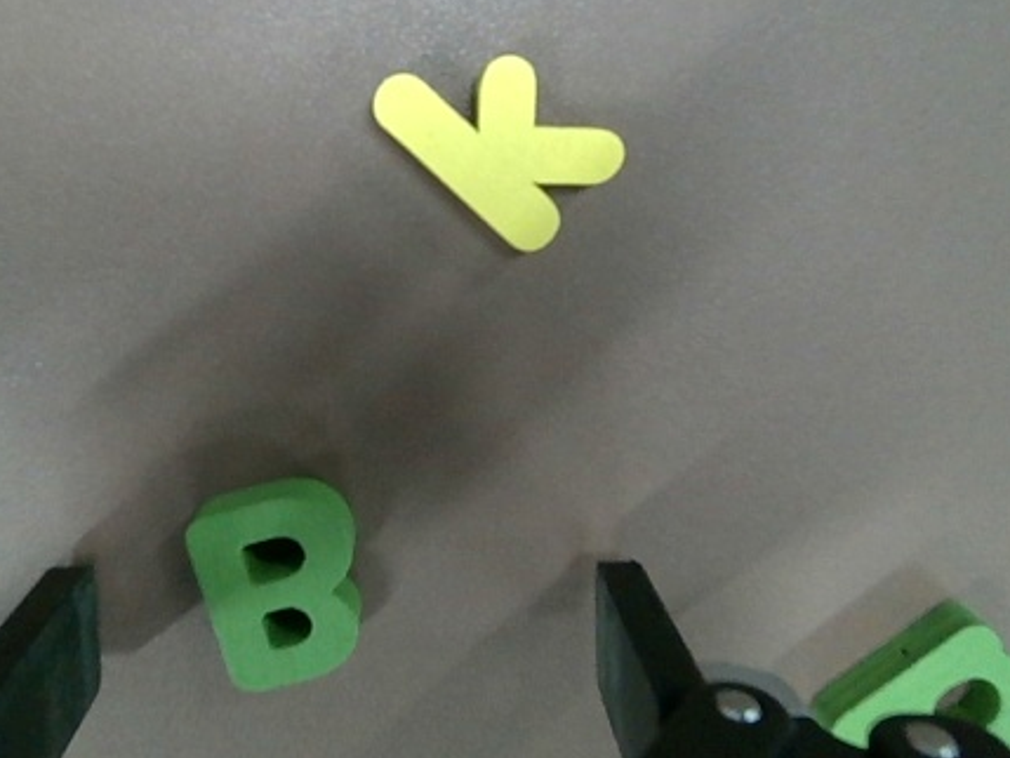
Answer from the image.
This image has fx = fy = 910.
In reality, the green letter at (269, 544) is 2.3 cm wide.
